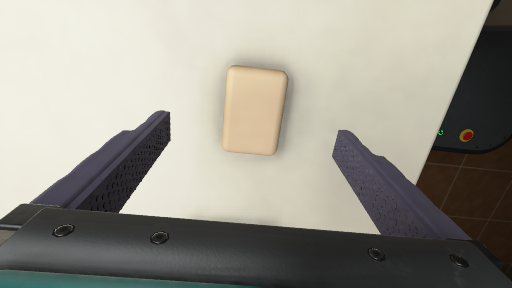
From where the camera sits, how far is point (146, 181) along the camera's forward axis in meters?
0.316

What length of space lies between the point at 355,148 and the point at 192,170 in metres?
0.197

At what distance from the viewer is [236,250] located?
6.8 centimetres

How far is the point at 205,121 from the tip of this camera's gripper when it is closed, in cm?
9.7

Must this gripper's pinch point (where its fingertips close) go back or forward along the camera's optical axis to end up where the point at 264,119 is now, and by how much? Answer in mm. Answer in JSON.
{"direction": "forward", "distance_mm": 57}

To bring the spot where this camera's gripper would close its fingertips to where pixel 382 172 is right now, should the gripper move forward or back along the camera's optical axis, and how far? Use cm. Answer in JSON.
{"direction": "back", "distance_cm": 6.3}

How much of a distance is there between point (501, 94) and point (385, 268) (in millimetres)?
1173

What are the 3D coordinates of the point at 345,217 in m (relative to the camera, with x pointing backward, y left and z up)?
(-0.343, -0.115, -0.095)

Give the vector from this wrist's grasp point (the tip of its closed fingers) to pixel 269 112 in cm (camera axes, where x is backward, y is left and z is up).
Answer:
(-5.4, -1.5, 2.4)

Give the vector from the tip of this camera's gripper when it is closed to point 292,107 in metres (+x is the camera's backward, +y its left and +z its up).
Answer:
(-0.075, -0.040, 0.032)

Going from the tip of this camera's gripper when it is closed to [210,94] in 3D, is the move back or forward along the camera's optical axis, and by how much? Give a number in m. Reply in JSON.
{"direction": "forward", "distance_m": 0.068}

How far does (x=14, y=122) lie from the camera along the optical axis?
0.284 metres

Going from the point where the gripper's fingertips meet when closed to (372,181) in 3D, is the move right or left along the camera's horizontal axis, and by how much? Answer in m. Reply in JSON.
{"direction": "right", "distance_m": 0.066}

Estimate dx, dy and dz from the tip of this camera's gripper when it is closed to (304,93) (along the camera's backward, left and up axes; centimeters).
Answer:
(-6.9, -5.2, 4.6)

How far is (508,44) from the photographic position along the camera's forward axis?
83.8 centimetres

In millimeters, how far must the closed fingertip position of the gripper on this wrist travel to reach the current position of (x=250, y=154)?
98

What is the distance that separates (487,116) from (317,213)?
96.2 cm

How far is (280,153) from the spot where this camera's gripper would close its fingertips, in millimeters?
102

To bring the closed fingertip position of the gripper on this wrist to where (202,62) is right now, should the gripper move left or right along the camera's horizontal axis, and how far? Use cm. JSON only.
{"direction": "left", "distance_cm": 5.2}

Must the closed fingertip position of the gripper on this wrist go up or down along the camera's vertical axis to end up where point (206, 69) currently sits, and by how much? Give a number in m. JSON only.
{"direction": "up", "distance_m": 0.067}
